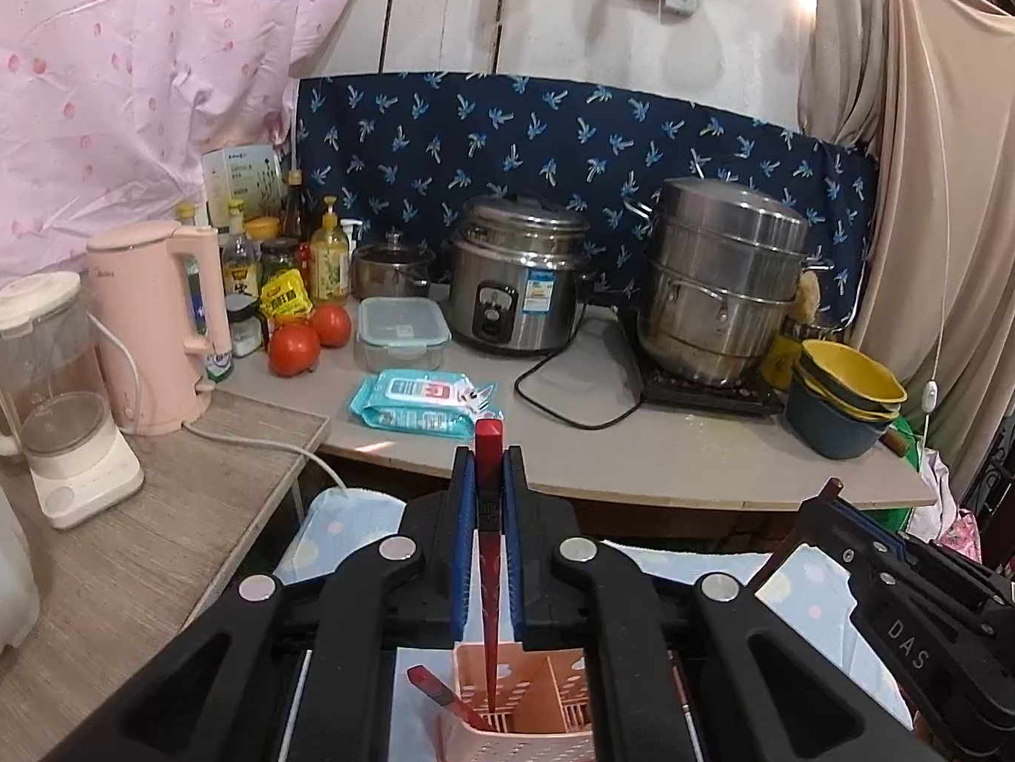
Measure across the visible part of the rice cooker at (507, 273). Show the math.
True size ≈ 23.9 cm
Endpoints: (453, 268), (585, 281)
Apparent size = √((585 − 453)² + (281 − 268)²) = 133 px
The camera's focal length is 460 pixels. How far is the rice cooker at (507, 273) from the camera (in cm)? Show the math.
Depth = focal length × true size / apparent size = 460 × 23.9 / 133 = 82.7 cm
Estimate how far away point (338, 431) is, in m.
0.578
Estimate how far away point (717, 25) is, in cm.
84.3
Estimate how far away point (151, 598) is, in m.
0.267
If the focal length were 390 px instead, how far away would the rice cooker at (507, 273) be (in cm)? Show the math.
Depth = focal length × true size / apparent size = 390 × 23.9 / 133 = 70.1 cm
